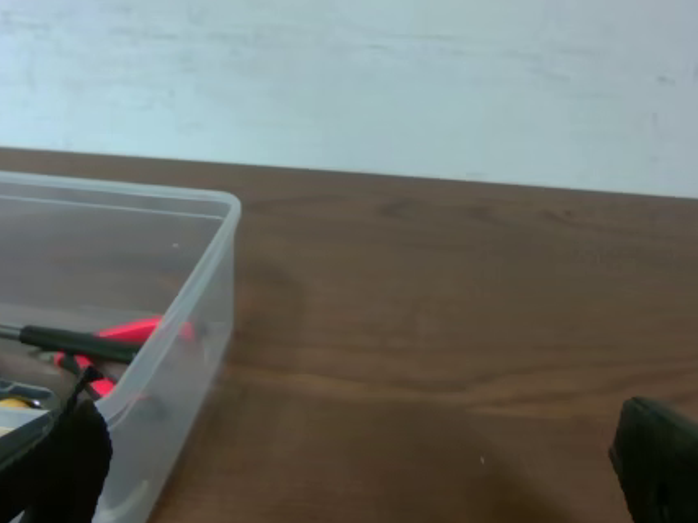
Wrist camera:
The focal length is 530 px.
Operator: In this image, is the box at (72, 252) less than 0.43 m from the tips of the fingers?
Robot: Yes
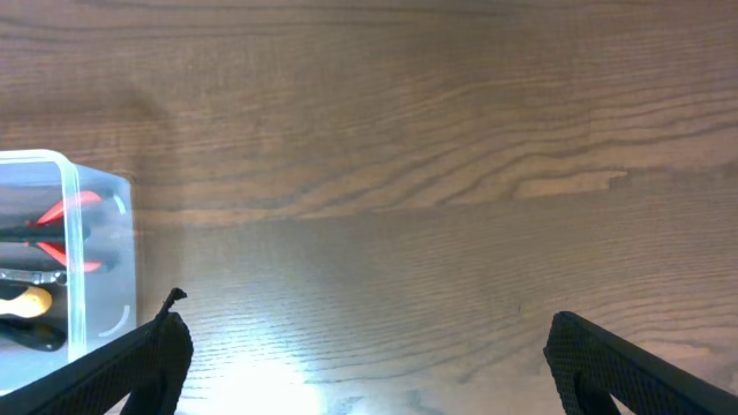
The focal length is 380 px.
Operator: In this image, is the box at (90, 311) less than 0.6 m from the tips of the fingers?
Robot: Yes
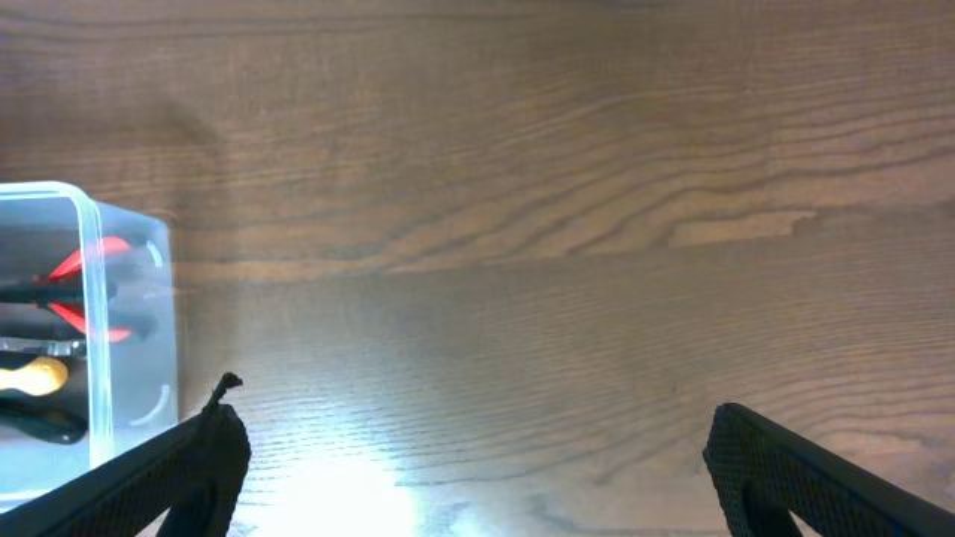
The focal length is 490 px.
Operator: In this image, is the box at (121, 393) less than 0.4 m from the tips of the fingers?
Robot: Yes
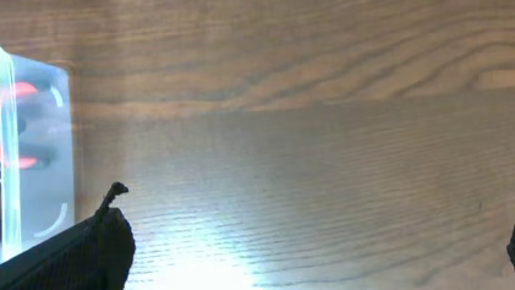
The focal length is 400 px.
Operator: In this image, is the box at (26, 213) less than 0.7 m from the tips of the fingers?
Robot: Yes
